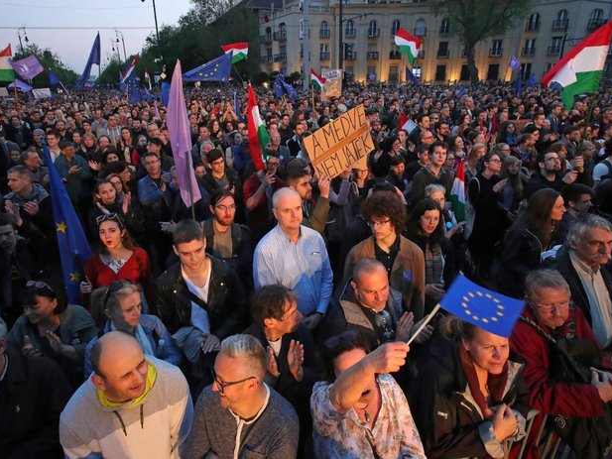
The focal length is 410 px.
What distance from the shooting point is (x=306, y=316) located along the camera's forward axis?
11.7ft

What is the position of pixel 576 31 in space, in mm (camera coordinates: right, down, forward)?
(36308, -26618, 55611)

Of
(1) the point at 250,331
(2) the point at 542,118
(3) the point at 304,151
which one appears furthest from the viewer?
(2) the point at 542,118

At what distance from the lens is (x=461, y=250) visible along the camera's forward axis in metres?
4.70

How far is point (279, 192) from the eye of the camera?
342cm

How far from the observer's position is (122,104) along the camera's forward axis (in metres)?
18.0

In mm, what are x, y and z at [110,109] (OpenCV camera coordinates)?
(-8554, -5253, 17665)

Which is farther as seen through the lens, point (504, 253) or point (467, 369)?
point (504, 253)

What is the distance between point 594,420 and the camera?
2.40 metres

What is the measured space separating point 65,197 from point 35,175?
118 inches

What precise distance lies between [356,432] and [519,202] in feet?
15.5

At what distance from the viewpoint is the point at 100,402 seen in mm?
2058

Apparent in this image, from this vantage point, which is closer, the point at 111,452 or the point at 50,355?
the point at 111,452

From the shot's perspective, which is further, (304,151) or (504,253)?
(304,151)

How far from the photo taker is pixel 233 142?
945 cm

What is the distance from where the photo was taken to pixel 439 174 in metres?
5.79

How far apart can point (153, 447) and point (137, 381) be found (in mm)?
457

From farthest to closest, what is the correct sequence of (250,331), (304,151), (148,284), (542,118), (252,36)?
(252,36) > (542,118) > (304,151) > (148,284) > (250,331)

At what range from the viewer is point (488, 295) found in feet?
6.54

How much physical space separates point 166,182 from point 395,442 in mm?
4794

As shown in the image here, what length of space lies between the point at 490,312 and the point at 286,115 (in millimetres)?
10637

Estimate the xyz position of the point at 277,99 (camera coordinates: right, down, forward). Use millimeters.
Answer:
(-1505, -6777, 21252)

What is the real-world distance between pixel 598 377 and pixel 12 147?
10069mm
